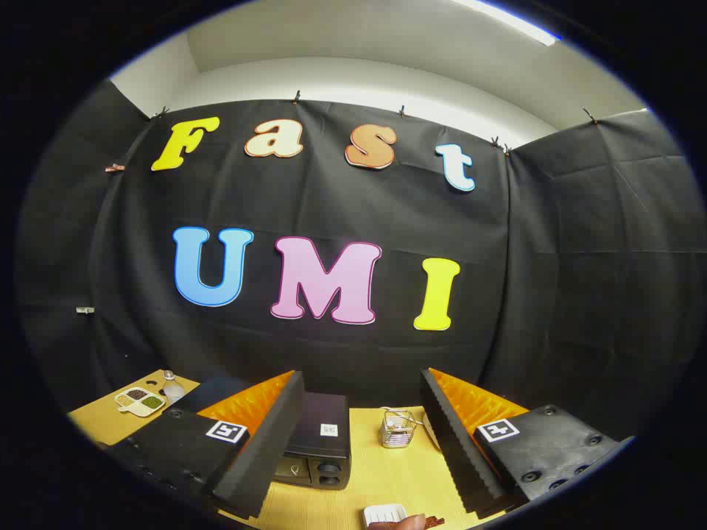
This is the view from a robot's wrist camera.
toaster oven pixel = [319, 449]
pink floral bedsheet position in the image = not in frame
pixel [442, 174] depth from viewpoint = 92 centimetres
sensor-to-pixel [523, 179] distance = 93 centimetres
